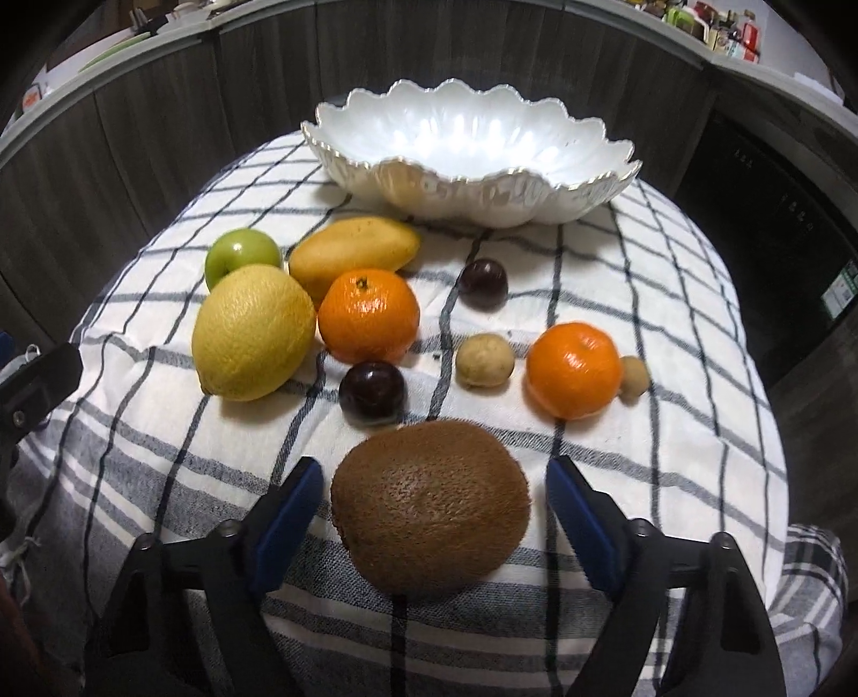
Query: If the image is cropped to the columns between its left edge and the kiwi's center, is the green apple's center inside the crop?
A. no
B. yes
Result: B.
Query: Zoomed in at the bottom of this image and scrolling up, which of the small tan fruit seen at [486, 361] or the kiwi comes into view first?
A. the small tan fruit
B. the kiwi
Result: B.
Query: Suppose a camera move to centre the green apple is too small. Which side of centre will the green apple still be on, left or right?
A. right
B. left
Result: B.
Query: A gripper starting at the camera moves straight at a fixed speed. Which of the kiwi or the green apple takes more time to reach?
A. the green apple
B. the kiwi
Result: A.
